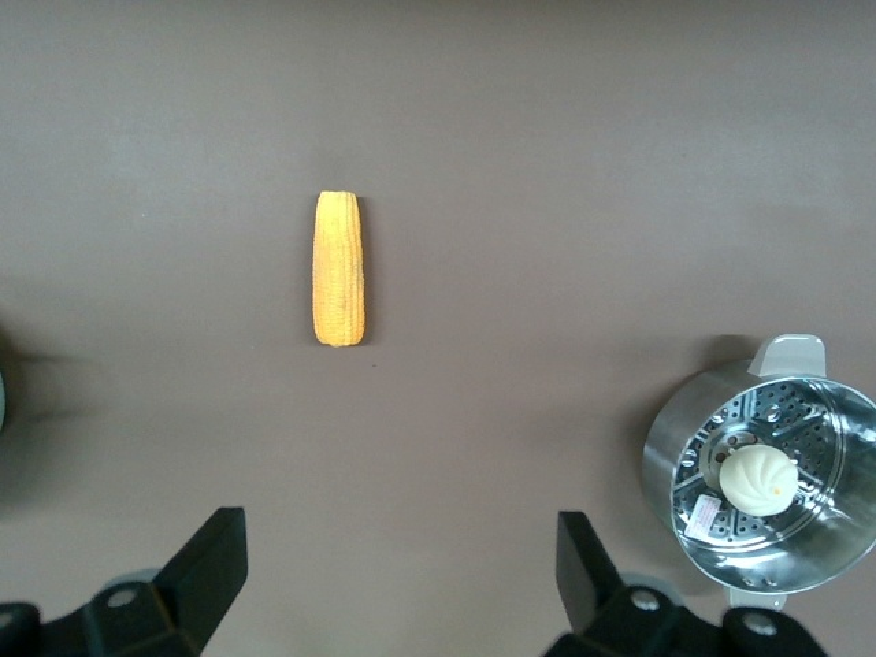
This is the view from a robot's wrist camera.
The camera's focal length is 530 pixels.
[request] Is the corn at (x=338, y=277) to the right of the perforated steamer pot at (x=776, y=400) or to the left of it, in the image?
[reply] left
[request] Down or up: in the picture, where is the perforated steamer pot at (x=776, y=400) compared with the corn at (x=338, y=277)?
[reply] down
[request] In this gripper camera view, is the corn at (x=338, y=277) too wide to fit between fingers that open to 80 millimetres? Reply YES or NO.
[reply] NO
